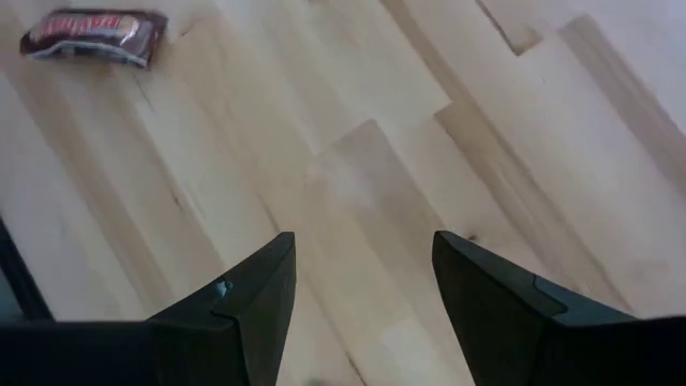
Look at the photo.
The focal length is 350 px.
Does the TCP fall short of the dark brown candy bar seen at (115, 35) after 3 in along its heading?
yep
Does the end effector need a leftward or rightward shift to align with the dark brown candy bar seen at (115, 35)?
left
